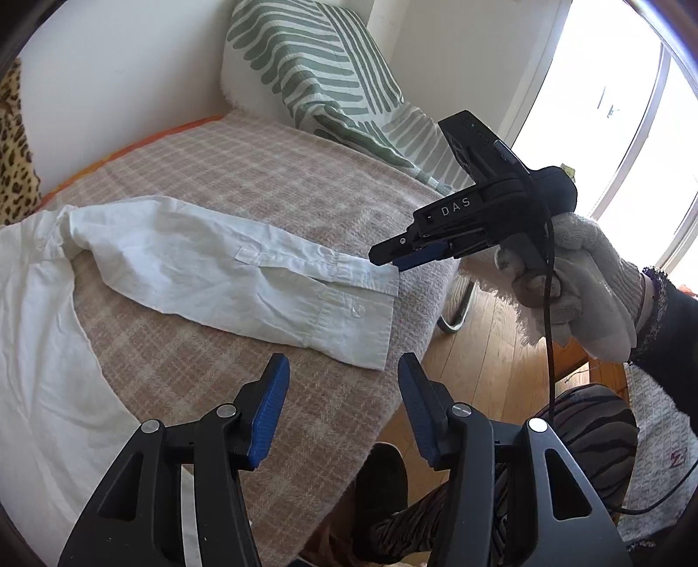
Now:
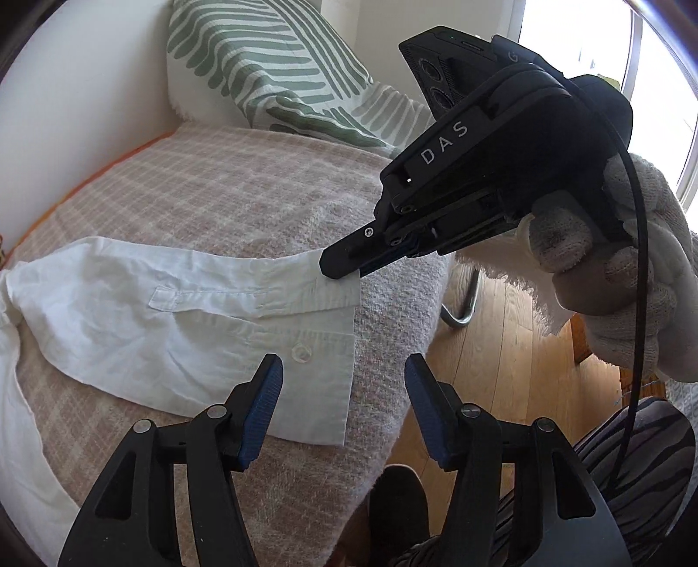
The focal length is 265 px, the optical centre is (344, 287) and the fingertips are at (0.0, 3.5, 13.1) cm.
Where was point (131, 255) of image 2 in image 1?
[211, 218]
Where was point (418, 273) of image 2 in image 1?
[433, 270]
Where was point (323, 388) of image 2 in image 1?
[371, 333]
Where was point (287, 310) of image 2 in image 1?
[350, 282]
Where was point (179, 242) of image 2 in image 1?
[253, 216]
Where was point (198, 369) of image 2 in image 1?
[284, 309]
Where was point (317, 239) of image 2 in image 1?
[364, 234]
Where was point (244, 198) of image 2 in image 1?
[304, 192]
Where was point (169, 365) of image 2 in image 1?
[259, 303]
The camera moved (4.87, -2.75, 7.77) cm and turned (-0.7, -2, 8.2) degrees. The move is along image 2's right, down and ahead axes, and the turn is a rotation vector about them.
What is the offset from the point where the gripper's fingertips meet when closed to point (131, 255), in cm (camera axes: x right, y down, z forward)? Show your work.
Same point in image 1: (211, 218)
Lens distortion: too large to triangulate
Depth ~ 18.1 cm
Right of the camera ~ -19.4 cm
Down from the camera ~ -2.9 cm
From the fingertips = (right, down, depth) - fingertips = (-19.4, -2.9, 18.1) - (0.0, 3.5, 13.1) = (-19.4, -6.4, 5.0) cm
If I closed now, would that point be between the fingertips? no
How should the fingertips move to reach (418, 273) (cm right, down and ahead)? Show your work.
Same point in image 1: (433, 270)
Lens distortion: too large to triangulate
Depth ~ 21.4 cm
Right of the camera = (x - centre x) * depth / focal length = (418 - 344) * 21.4 / 265 = 6.0 cm
Down from the camera = (y - centre y) * depth / focal length = (273 - 287) * 21.4 / 265 = -1.1 cm
From the fingertips = (right, down, depth) - fingertips = (6.0, -1.1, 21.4) - (0.0, 3.5, 13.1) = (6.0, -4.6, 8.3) cm
If I closed now, would that point be between the fingertips? no
